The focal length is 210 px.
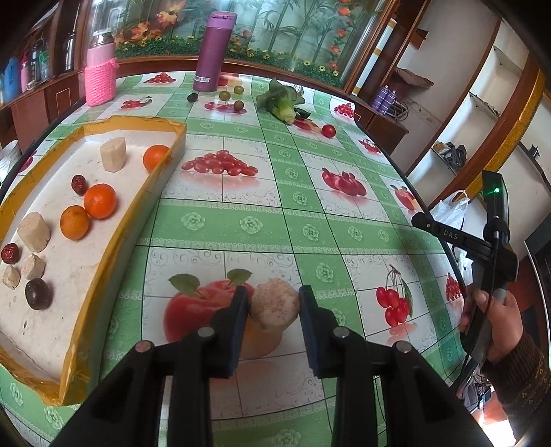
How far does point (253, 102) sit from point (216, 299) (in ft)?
1.530

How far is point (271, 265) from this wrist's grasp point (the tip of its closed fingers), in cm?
6.1

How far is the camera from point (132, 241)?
143 mm

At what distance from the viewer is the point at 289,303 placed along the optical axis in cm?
11.0

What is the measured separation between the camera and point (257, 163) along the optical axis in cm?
27.6

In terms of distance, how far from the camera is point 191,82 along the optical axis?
433mm

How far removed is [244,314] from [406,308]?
0.714 ft

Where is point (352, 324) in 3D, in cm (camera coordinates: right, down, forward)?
(7.7, 8.3, 17.9)

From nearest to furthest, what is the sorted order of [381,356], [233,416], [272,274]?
[381,356]
[233,416]
[272,274]

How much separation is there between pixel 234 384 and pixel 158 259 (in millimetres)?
116

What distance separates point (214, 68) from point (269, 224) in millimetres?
430

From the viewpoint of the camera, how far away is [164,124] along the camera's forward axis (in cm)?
21.1

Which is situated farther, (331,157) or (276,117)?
(276,117)

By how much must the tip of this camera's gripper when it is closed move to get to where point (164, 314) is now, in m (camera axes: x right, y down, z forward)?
(-0.080, 0.023, 0.005)

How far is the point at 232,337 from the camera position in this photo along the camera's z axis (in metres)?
0.072

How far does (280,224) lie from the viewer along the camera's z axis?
22.6 centimetres

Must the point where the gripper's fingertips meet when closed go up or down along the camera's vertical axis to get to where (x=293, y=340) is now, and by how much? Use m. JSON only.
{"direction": "down", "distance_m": 0.049}

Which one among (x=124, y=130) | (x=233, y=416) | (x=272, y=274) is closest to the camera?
(x=233, y=416)

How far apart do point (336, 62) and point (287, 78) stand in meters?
0.407

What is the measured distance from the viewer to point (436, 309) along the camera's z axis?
227 mm

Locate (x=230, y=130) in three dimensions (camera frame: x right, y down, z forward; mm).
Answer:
(-68, -177, 315)

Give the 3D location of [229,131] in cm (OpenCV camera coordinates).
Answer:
(-7.0, -17.2, 30.9)

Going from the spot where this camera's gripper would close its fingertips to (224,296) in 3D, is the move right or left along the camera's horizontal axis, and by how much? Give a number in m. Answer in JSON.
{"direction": "left", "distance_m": 0.038}

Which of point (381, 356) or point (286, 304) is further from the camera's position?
point (286, 304)

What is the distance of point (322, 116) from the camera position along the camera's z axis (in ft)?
1.711

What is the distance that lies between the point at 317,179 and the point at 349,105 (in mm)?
480

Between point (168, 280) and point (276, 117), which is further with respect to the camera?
point (276, 117)
